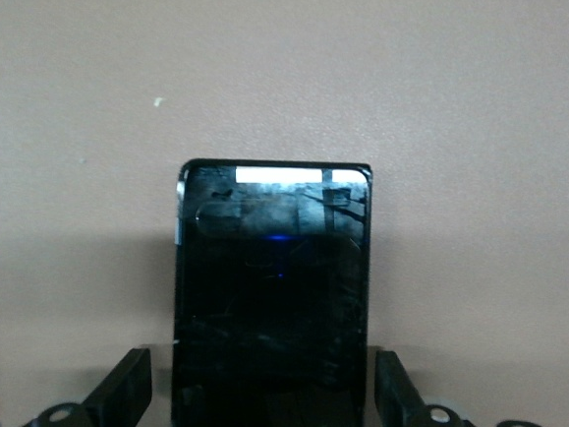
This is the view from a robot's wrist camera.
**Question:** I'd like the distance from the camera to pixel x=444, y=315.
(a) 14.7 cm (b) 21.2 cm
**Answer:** (a)

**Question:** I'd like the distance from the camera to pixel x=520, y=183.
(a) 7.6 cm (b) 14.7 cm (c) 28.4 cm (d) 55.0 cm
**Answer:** (b)

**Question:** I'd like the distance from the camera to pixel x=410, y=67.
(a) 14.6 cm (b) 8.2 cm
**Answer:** (a)

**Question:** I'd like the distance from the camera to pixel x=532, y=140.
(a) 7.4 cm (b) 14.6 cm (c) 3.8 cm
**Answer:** (b)

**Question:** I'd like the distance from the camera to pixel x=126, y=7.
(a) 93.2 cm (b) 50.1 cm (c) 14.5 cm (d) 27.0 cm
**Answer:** (c)

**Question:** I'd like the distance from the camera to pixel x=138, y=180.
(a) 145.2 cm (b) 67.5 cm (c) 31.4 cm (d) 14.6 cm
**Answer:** (d)

